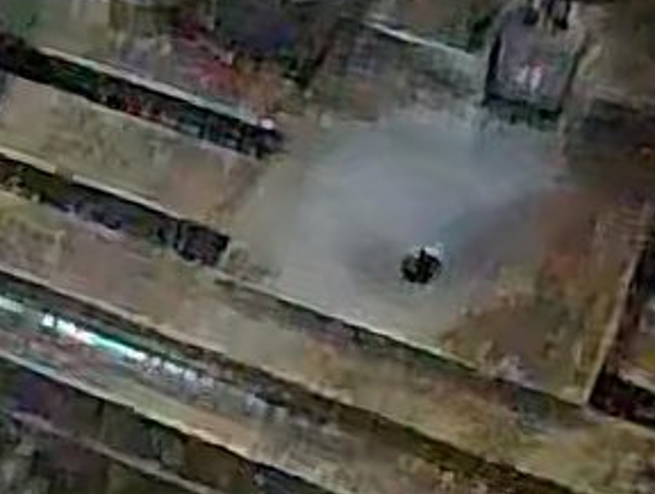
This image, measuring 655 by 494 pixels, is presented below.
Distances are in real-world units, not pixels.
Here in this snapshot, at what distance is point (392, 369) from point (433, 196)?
64mm

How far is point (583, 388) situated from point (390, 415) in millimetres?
62

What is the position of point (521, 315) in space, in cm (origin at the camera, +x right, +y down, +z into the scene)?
(6.3, 2.2, 48.3)

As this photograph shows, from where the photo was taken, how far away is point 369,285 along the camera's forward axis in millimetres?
491

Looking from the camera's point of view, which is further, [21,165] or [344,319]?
[21,165]

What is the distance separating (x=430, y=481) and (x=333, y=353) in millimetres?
53

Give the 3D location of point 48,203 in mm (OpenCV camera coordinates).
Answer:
(-102, -16, 530)

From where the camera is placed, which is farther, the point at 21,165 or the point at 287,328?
the point at 21,165

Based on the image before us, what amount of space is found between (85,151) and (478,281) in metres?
0.15

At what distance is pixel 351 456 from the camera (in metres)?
0.48

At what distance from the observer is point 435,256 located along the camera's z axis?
19.51 inches

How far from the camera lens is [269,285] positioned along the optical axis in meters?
0.49

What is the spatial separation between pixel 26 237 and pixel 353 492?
15.0 centimetres

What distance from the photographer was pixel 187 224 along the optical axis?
20.48 inches

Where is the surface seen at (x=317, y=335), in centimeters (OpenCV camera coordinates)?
(-0.3, 2.9, 48.7)

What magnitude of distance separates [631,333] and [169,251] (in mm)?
160

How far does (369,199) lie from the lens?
51.0 cm

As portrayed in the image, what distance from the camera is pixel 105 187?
53.1 centimetres

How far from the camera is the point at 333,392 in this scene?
0.48 meters

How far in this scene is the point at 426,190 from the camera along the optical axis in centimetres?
51.0
